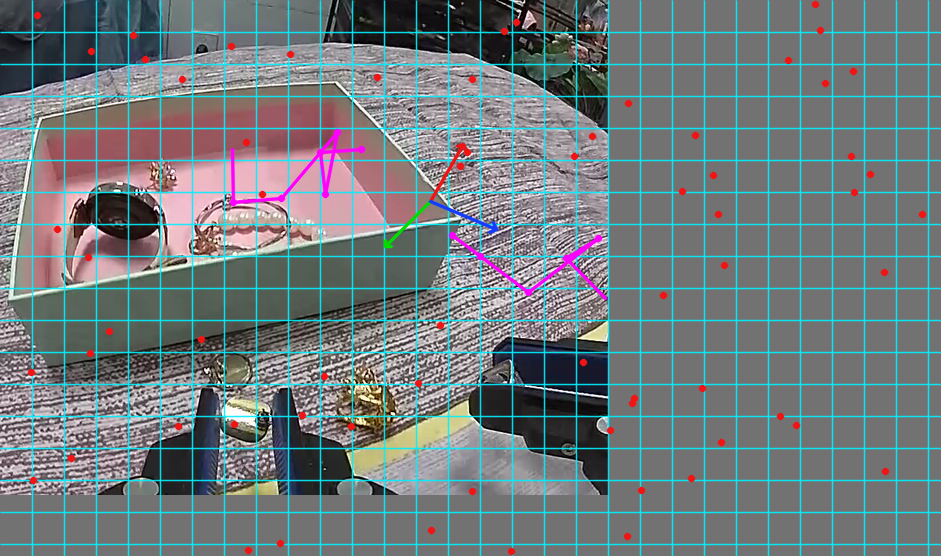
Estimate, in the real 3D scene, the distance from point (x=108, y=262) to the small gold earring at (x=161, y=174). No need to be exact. Taking depth into account, point (x=108, y=262) and the small gold earring at (x=161, y=174) are 7 centimeters apart.
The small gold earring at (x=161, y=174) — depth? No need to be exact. Relative to the camera, the small gold earring at (x=161, y=174) sits at a depth of 26 centimeters.
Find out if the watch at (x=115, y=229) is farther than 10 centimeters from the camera yes
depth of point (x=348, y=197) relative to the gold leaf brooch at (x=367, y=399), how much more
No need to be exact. Compared with the gold leaf brooch at (x=367, y=399), point (x=348, y=197) is farther from the lens by 10 centimeters.
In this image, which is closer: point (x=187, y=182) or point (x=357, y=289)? For point (x=187, y=182) versus point (x=357, y=289), closer to the camera is point (x=357, y=289).
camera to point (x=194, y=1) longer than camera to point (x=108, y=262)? yes
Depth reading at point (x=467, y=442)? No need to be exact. From where the picture was taken, point (x=467, y=442) is about 17 centimeters away.
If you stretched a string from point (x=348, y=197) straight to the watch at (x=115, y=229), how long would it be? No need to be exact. Between point (x=348, y=197) and the watch at (x=115, y=229), the distance is 14 centimeters.
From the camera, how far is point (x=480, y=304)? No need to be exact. Point (x=480, y=304) is at a depth of 23 centimeters.
